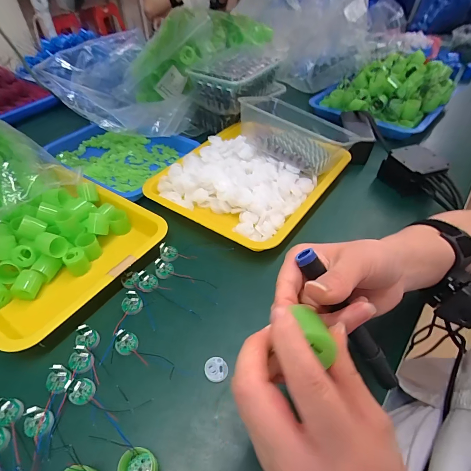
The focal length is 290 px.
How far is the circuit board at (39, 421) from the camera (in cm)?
28.1
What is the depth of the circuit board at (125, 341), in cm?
33.0
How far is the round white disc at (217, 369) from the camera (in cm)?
31.7
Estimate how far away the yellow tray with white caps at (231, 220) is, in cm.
50.3
